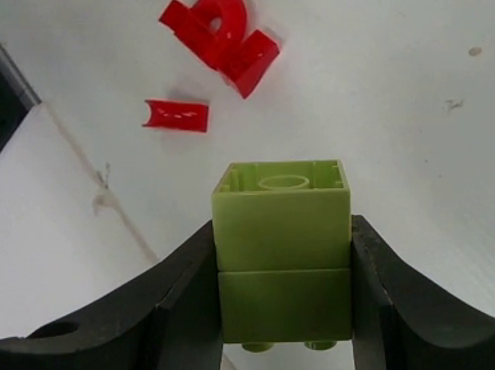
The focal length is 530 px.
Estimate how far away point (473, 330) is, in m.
0.070
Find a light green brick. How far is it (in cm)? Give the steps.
Location: (282, 236)
Edges: (212, 218), (349, 214)
Size in the image = √((349 − 212)² + (218 − 214)²) = 137 px
True size ≈ 3.1 cm
Depth = focal length × true size / size in the image = 530 × 3.1 / 137 = 12.0 cm
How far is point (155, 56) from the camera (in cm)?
32.1
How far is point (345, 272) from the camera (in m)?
0.123
